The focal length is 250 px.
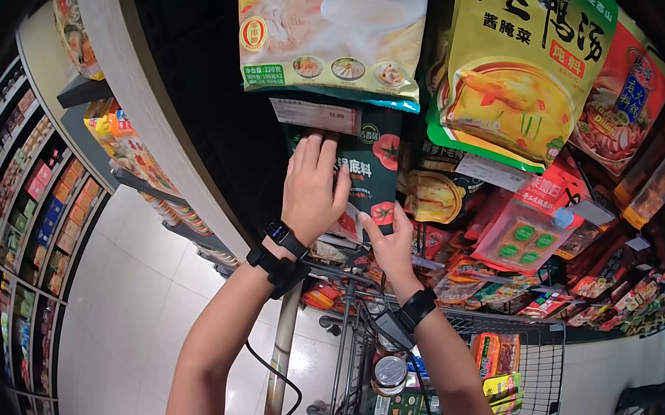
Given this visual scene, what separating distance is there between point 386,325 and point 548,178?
35.3 centimetres

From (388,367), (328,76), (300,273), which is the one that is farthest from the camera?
(388,367)

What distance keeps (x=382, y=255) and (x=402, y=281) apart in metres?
0.049

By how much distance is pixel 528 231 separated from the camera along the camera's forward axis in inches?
13.63

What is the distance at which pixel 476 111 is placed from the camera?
0.181 metres

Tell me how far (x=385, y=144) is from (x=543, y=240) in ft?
1.235

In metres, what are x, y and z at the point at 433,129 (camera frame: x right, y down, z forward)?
(0.096, -0.076, 0.214)

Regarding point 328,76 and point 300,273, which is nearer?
point 328,76

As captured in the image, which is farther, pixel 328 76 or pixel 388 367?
pixel 388 367

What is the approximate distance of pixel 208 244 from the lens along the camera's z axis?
0.735 m

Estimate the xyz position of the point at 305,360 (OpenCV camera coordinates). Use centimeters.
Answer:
(-14.2, 76.7, 106.1)

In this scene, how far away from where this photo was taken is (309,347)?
1107 mm

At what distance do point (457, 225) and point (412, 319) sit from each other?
0.339 meters

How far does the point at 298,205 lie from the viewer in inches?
11.54

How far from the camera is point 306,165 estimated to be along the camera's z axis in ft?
0.951

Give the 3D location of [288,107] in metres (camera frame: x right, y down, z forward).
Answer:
(-0.050, -0.112, 0.255)

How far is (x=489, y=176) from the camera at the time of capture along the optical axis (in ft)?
0.795

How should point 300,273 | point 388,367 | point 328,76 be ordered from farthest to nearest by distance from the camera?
point 388,367, point 300,273, point 328,76

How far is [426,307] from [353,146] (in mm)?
240

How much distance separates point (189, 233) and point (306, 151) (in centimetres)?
65.8

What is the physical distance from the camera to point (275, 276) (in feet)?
0.898

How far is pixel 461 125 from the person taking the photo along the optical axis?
7.99 inches
